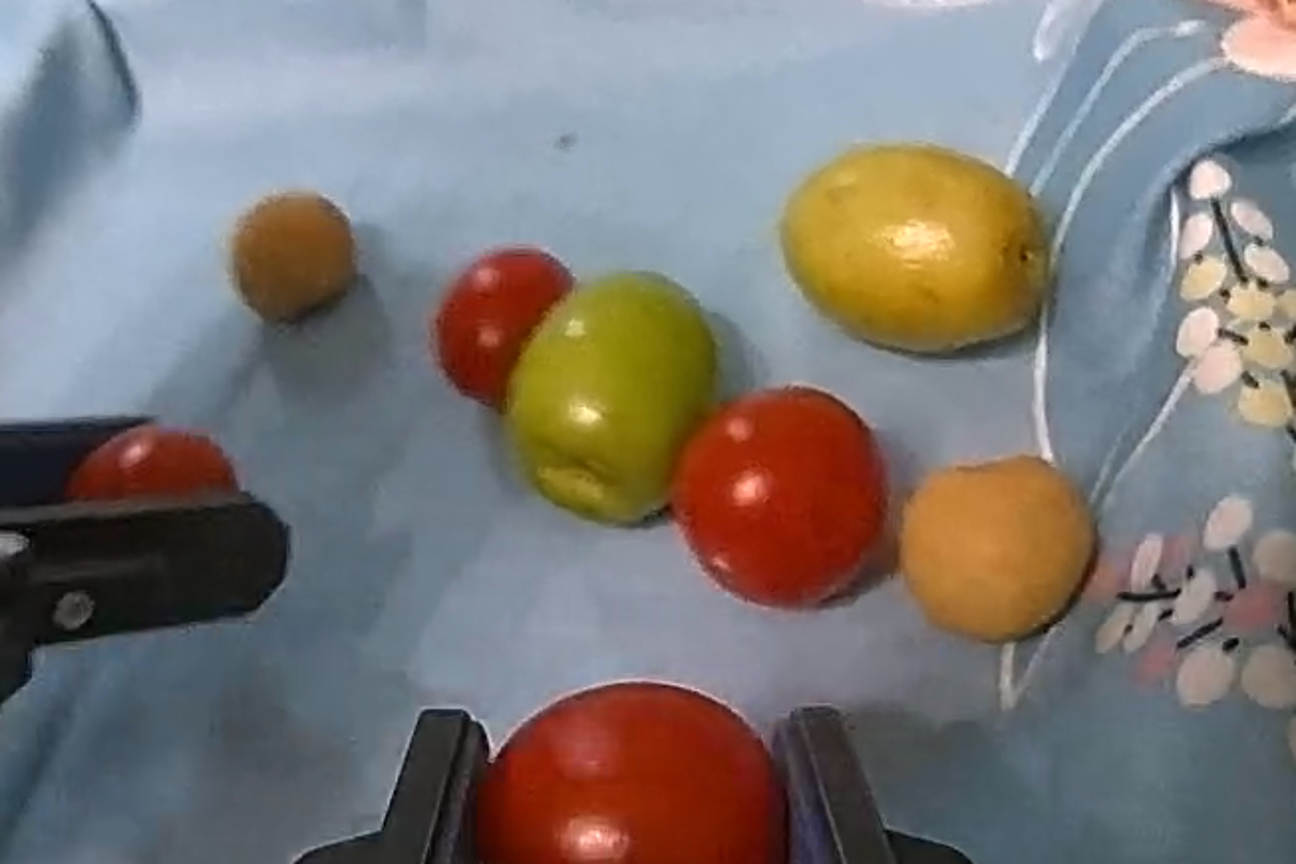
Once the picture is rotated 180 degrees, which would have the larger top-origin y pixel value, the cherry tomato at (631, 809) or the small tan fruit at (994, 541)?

the small tan fruit

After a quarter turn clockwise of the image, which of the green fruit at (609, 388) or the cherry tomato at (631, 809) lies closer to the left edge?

the cherry tomato

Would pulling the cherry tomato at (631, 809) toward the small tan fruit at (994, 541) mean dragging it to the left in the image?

no

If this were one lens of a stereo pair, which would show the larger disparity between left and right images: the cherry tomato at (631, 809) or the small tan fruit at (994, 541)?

the cherry tomato

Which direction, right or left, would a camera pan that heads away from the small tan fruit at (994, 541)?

left

